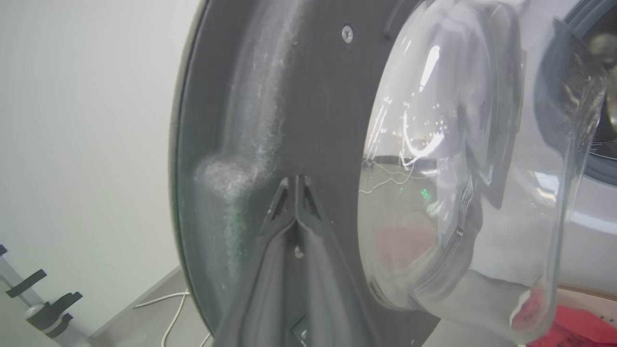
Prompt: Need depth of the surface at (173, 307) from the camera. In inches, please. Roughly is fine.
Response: 32

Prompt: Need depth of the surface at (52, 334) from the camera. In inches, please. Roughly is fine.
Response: 22

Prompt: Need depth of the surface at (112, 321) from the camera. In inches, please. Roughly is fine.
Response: 30

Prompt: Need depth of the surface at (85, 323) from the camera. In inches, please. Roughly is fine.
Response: 26

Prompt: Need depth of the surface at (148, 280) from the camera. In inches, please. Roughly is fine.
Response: 29

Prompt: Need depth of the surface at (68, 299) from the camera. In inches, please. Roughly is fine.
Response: 24

